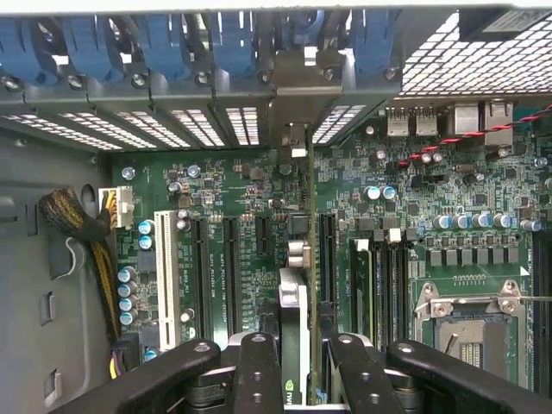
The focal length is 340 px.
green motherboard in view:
Yes
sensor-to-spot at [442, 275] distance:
8.9 inches
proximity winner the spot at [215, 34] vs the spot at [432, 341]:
The spot at [215, 34]
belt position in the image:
No belt in view
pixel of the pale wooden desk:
Not in this picture
